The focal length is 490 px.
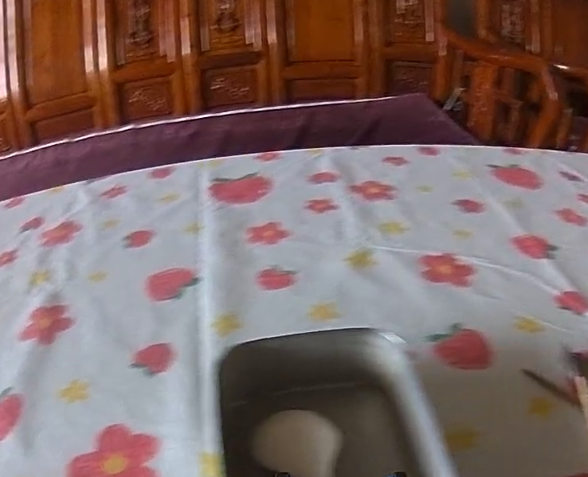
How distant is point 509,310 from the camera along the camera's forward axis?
409 millimetres

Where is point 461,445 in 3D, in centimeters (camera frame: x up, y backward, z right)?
(-13.6, -29.3, 11.3)

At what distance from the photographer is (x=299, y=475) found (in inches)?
10.29

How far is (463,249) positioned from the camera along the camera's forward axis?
490 mm

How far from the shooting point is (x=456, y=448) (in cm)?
29.2

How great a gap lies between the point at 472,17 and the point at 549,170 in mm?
845

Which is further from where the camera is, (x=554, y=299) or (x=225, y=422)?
(x=554, y=299)

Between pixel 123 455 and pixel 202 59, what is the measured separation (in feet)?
3.720

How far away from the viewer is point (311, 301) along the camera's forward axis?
423 mm

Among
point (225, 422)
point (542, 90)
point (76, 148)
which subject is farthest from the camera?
point (76, 148)

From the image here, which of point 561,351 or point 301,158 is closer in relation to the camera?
point 561,351

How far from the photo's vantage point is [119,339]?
0.394m

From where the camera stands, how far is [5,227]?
0.592m

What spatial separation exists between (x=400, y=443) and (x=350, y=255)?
0.720ft

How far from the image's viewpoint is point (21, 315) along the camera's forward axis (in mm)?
430

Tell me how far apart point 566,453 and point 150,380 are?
31.4 centimetres

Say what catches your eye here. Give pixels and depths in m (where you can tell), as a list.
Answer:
- wooden armchair (535, 87)
- tablecloth (344, 239): 0.506 m
- grey rectangular tray (241, 382): 0.309 m
- purple cushion (217, 135): 1.091 m

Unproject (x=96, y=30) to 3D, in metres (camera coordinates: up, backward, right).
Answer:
(0.587, -1.168, -0.526)
